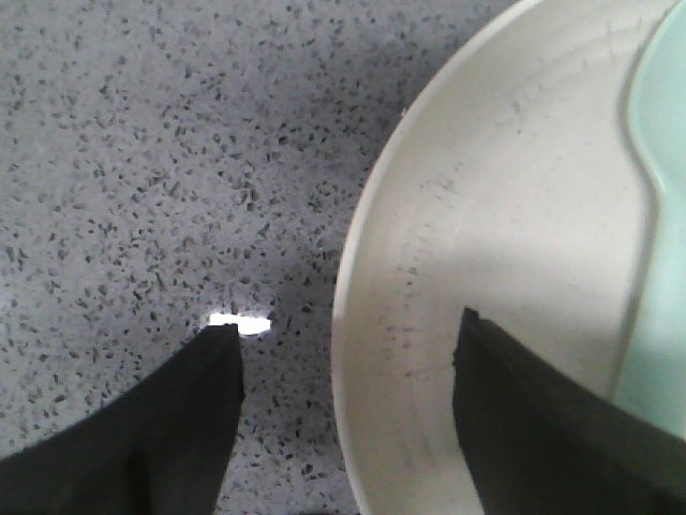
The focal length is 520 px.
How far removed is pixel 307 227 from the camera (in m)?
0.153

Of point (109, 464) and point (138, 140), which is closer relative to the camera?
point (109, 464)

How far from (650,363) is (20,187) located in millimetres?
186

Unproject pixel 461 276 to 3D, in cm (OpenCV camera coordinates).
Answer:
(3.3, 1.2, 14.8)

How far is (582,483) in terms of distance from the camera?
7.0 centimetres

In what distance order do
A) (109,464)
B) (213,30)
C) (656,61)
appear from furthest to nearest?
(213,30)
(656,61)
(109,464)

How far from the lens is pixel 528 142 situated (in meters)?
0.145

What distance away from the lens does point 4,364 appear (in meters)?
0.160

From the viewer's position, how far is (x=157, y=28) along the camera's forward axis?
0.160m

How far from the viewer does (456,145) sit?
0.141 metres

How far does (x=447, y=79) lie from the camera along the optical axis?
0.130 m

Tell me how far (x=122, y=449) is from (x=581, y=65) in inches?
5.40

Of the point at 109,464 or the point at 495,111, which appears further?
the point at 495,111

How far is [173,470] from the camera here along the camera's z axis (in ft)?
0.265

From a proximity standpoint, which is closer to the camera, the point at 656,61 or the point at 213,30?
the point at 656,61

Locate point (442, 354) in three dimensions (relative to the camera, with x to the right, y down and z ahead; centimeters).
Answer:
(2.7, 3.4, 14.7)

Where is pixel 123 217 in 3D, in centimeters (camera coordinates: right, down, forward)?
(-6.6, -0.5, 15.9)

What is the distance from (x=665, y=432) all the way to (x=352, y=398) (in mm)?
74

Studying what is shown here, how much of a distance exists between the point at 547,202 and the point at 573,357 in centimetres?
4.3

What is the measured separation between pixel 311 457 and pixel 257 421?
18 mm

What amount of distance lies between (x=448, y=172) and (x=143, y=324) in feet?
0.326

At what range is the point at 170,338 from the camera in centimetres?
15.6

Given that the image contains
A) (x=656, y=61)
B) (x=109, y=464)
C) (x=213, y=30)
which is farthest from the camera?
(x=213, y=30)
